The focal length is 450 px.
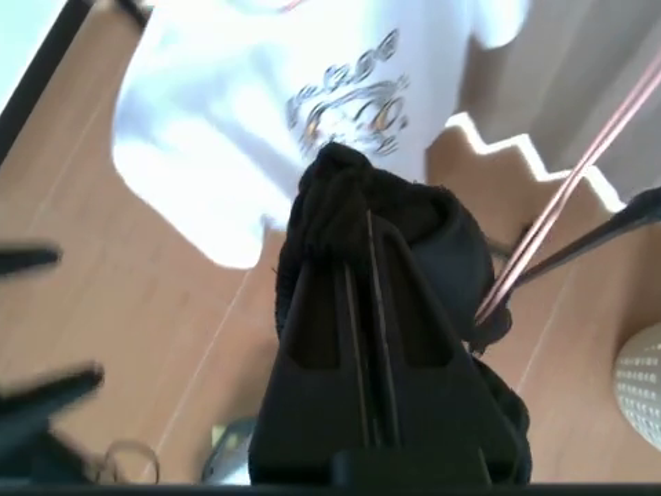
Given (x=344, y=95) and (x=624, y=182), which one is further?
(x=624, y=182)

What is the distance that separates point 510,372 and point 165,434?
1002 millimetres

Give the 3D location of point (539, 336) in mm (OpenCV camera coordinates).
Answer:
(556, 237, 1208)

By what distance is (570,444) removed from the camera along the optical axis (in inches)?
45.03

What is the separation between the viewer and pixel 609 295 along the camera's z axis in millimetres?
1195

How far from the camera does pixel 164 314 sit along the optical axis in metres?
1.41

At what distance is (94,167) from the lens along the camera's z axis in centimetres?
158.5

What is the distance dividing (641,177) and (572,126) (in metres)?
0.23

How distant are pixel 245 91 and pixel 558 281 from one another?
3.555ft

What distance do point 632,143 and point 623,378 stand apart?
549 mm

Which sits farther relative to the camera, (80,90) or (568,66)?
(80,90)

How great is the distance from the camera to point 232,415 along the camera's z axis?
1.30 metres

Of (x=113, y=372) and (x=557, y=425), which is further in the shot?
(x=113, y=372)

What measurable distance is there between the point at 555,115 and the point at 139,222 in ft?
4.17

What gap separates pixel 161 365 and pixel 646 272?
1.40 m

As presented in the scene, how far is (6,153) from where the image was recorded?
1.67m

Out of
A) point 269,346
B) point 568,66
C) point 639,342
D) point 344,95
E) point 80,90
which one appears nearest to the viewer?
point 344,95

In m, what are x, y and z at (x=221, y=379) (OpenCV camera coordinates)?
(-0.327, 0.392, 1.328)

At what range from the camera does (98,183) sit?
1565mm

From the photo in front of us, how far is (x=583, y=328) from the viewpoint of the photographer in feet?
3.91

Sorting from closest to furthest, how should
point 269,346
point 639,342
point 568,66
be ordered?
1. point 568,66
2. point 639,342
3. point 269,346

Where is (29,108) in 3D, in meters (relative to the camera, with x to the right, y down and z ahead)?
(-1.155, -0.536, 1.676)

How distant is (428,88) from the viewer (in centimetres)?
66.0
